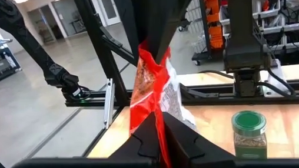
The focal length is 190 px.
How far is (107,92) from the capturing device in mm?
576

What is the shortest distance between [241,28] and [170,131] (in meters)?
0.364

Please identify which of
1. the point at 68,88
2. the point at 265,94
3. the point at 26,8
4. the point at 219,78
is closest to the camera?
the point at 265,94

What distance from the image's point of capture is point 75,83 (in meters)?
0.717

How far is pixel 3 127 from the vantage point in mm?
2582

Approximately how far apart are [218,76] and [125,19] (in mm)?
538

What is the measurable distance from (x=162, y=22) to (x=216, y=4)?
243.0 centimetres

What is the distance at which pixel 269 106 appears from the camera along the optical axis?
0.448 m

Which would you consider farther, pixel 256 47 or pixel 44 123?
pixel 44 123

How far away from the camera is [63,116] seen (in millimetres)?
2407

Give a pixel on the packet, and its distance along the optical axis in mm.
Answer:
(153, 88), 123 mm

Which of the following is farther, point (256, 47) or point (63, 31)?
point (63, 31)

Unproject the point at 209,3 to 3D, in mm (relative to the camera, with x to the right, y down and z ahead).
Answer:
(699, -953, 2288)

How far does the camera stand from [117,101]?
61.5 cm

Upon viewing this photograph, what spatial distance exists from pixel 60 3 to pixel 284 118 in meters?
5.546

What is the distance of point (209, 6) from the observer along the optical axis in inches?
90.95

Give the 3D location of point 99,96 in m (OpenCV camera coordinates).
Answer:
(-0.193, 0.048, 0.719)

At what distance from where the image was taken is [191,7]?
2421 mm
